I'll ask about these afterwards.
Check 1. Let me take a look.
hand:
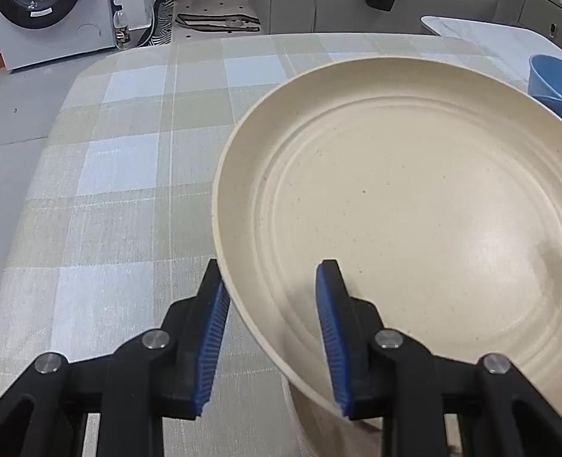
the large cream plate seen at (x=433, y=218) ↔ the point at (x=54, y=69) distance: 2245 mm.
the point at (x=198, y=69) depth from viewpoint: 520 mm.
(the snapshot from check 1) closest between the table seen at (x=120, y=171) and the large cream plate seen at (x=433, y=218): The large cream plate.
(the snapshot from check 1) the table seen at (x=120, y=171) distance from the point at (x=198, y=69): 242 mm.
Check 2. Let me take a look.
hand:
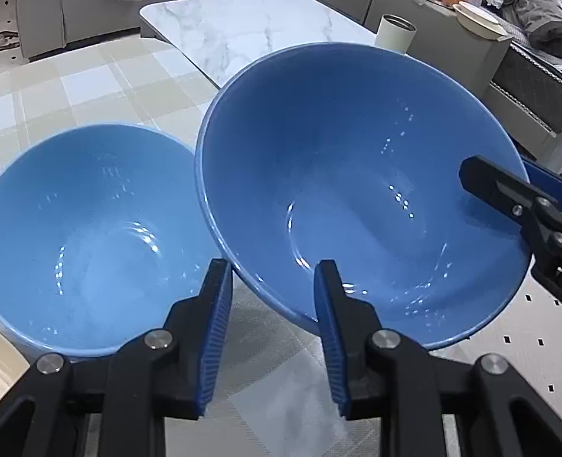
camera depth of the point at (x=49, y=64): 513 mm.
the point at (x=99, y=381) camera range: 76 mm.
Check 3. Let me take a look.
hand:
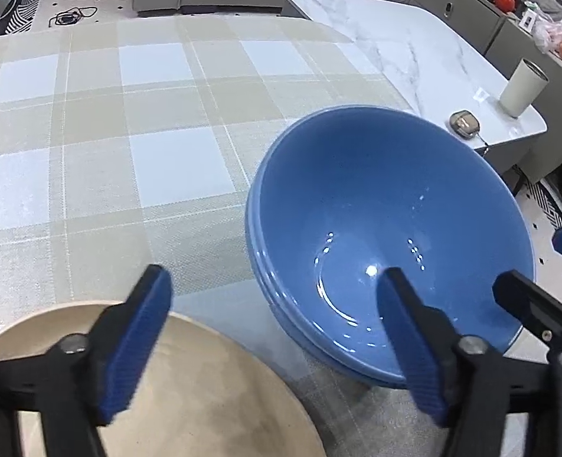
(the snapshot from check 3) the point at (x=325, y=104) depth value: 464 mm.
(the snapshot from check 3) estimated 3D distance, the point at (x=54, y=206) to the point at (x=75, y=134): 93 mm.
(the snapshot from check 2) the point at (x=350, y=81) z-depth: 226 mm.
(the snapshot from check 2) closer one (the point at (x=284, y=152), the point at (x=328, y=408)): The point at (x=284, y=152).
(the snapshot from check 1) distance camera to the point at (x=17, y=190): 1135 mm.
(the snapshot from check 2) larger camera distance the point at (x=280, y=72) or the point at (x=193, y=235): The point at (x=193, y=235).
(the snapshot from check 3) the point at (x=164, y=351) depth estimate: 236 mm.
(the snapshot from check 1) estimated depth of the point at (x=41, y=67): 1690 mm.
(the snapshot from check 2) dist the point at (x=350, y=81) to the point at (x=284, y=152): 68 mm.
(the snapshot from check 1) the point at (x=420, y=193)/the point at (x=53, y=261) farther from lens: The point at (x=53, y=261).
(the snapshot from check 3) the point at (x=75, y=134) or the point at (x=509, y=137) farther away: The point at (x=509, y=137).
